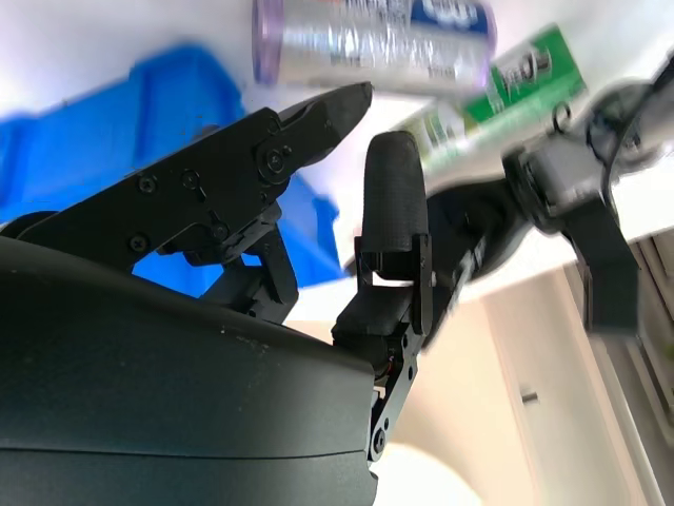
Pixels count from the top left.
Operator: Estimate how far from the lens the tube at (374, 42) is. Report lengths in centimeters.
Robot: approx. 18 centimeters
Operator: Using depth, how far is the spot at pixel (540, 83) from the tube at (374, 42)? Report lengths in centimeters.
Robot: approx. 11 centimeters
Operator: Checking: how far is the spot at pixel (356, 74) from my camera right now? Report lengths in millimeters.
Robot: approx. 191 millimeters
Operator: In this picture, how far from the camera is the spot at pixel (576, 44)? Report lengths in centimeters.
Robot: approx. 24 centimeters
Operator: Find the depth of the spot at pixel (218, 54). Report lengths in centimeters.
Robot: approx. 22 centimeters
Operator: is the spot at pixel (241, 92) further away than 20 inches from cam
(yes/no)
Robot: no
